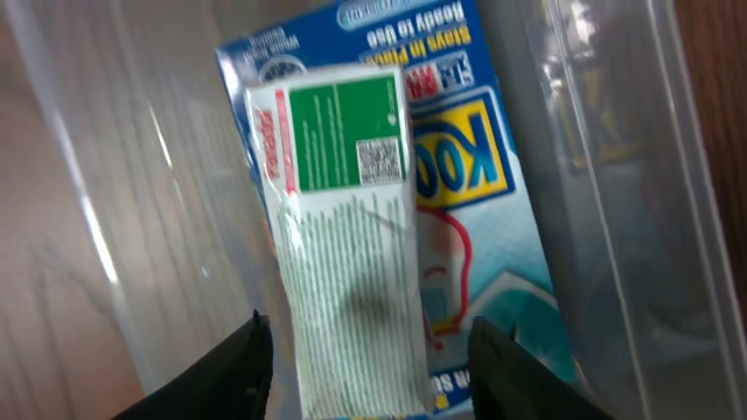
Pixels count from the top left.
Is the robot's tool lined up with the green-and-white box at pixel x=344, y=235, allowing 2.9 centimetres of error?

yes

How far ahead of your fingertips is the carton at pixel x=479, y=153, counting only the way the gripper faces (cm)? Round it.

The forward offset of the carton at pixel x=479, y=153 from the gripper's fingertips along the gripper's pointing direction is 7 centimetres.

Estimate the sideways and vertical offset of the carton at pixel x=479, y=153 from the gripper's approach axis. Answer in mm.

The in-plane displacement from the gripper axis to the carton at pixel x=479, y=153 amounts to 41 millimetres to the right and 31 millimetres up.

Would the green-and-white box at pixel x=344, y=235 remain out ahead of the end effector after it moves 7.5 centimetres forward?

no

